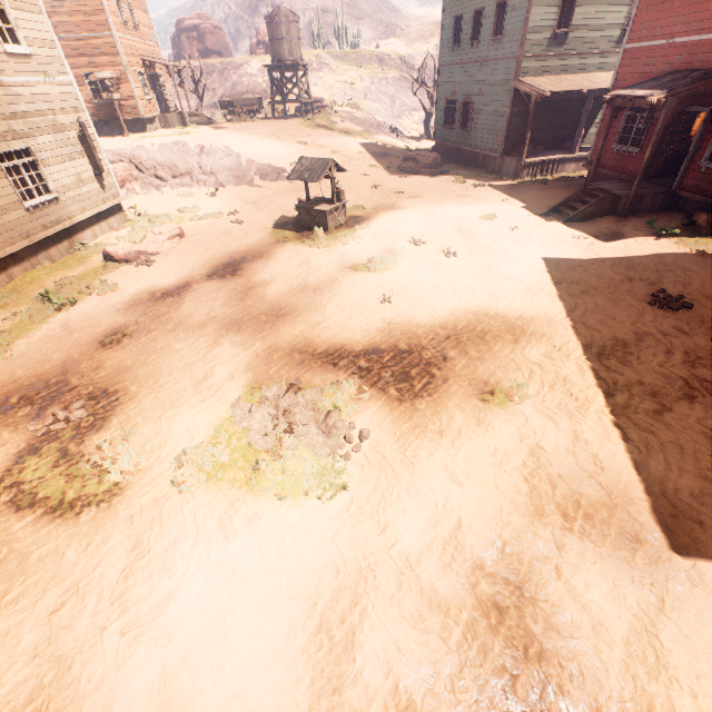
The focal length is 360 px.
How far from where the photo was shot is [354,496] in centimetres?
480

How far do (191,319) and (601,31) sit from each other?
2294cm

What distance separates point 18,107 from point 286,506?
14.9m

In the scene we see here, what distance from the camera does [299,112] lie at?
33281 mm

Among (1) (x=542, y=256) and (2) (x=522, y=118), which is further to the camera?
(2) (x=522, y=118)

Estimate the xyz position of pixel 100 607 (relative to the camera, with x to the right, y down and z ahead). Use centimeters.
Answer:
(-281, 277, 392)

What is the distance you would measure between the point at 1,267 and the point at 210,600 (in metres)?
12.3

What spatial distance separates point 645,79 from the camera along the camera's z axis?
1284 centimetres

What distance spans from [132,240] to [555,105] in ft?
69.4

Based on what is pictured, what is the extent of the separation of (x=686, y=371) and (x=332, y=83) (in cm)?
4485

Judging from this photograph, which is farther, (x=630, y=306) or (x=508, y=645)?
(x=630, y=306)

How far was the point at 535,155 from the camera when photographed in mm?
18516

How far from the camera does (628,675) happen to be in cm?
326

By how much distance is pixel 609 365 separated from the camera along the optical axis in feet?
21.7

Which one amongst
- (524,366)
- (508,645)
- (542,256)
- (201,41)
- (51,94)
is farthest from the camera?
(201,41)

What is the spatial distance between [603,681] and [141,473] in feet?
19.5

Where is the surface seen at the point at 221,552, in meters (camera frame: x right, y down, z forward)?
(-1.63, 2.39, 4.33)

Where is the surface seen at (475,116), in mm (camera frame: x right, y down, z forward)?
(6839, -13711, 20359)

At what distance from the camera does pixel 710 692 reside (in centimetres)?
316

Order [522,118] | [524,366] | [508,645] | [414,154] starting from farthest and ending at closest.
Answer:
[414,154], [522,118], [524,366], [508,645]

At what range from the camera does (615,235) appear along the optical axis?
1116 centimetres

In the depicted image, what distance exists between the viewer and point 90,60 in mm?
21531

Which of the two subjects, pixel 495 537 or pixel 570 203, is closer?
pixel 495 537
